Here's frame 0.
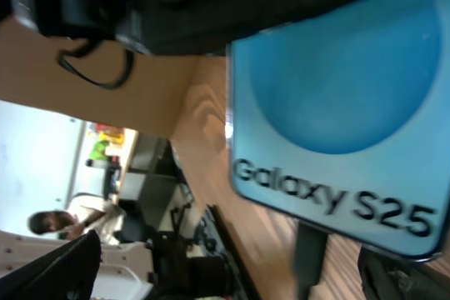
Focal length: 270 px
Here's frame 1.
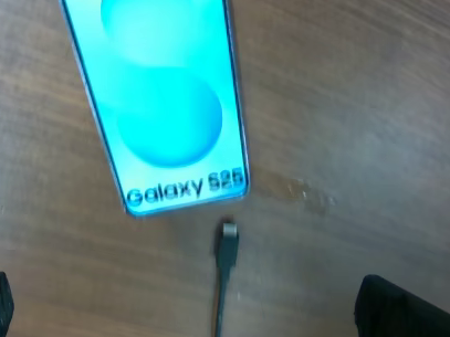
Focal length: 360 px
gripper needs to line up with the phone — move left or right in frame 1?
left
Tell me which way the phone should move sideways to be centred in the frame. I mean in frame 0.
left
